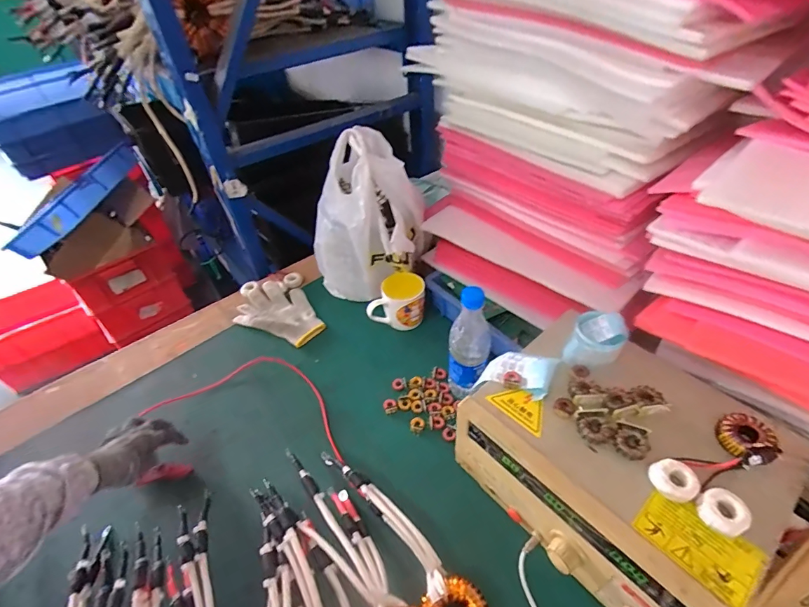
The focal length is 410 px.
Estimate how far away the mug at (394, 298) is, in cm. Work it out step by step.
Endpoints: (399, 271), (399, 330)
True size ≈ 12.1 cm
Size in pixels = 330 - 271 = 59 px
Depth = focal length * true size / size in pixels = 410 * 12.1 / 59 = 84.1 cm
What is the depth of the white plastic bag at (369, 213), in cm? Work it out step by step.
Endpoints: (367, 126), (366, 302)
True size ≈ 36.0 cm
Size in pixels = sqrt((367 - 366)^2 + (302 - 126)^2) = 176 px
Depth = focal length * true size / size in pixels = 410 * 36.0 / 176 = 83.9 cm
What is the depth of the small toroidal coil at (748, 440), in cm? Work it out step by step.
Endpoints: (717, 440), (779, 440)
True size ≈ 6.9 cm
Size in pixels = 779 - 717 = 62 px
Depth = focal length * true size / size in pixels = 410 * 6.9 / 62 = 45.6 cm
